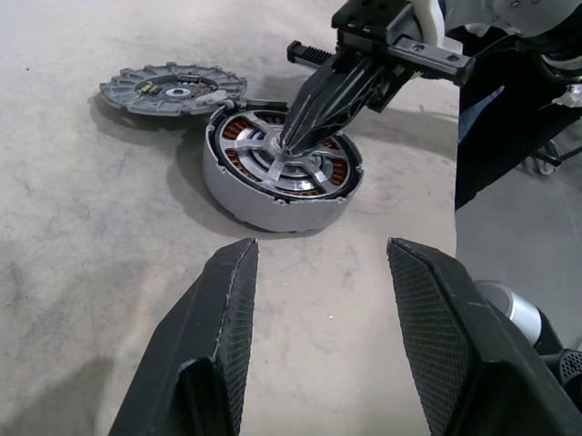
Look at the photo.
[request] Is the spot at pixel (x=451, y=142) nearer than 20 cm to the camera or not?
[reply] No.
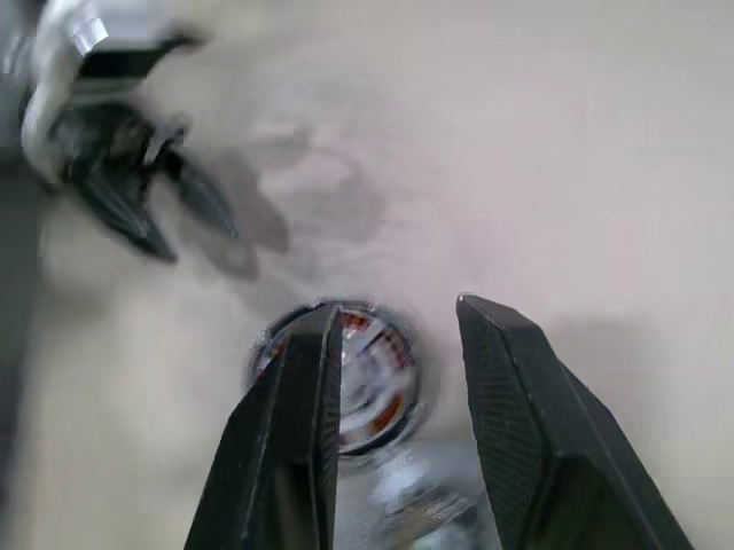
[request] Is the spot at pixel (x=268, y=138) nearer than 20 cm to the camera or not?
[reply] No.
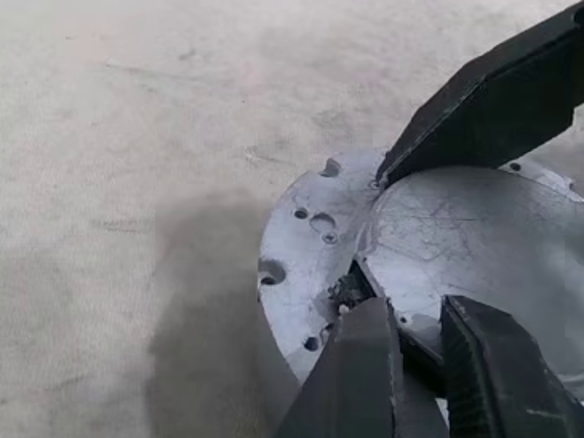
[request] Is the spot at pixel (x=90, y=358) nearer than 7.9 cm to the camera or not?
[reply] No.
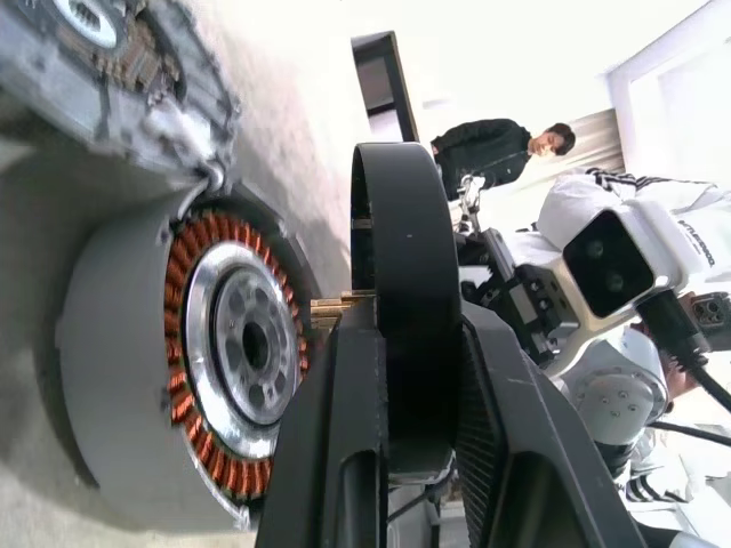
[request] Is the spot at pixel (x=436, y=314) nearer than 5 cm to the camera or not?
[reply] No.
